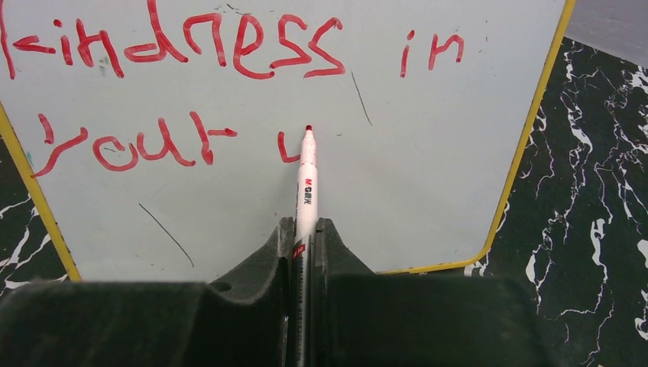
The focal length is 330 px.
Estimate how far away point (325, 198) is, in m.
0.210
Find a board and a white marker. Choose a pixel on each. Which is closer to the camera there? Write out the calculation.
Board: pixel (163, 95), depth ≈ 16.3 cm
White marker: pixel (306, 217), depth ≈ 13.8 cm
Depths: 13.8 < 16.3
Closer: white marker
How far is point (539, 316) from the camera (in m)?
0.277
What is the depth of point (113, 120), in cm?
16.3
